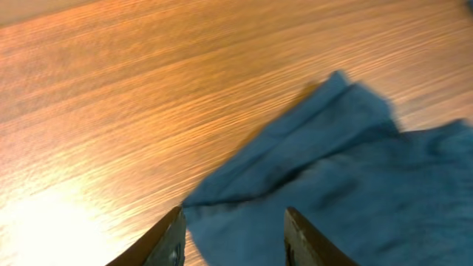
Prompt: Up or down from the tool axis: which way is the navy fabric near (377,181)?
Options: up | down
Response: down

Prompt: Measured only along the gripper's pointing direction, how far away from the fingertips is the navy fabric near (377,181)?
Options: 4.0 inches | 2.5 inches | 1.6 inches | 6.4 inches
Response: 4.0 inches

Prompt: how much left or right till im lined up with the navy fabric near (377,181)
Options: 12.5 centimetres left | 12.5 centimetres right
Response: 12.5 centimetres right

